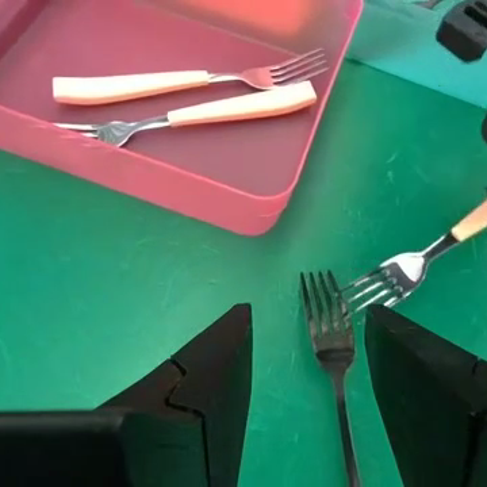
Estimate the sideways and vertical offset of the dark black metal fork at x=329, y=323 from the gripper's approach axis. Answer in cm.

You'd move 2.6 cm to the right and 8.0 cm down.

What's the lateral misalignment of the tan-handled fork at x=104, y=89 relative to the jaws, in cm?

That's 12.9 cm to the left.

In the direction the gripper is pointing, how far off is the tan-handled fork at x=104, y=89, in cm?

The tan-handled fork at x=104, y=89: 23.4 cm.

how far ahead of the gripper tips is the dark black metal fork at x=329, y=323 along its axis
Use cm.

That'd be 14.0 cm.

